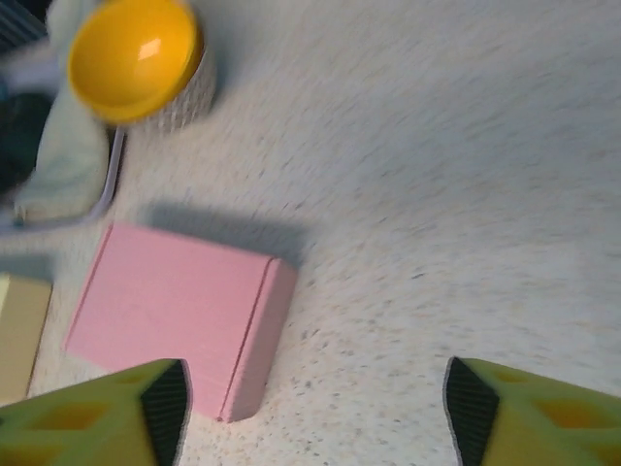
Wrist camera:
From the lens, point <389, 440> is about 22.6cm away.
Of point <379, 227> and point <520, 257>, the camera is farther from point <379, 227>.
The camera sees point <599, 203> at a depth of 22.5cm.
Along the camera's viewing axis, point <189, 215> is 32.5cm out.
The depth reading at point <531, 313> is 22.0cm.
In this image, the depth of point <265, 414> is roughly 25.6cm.
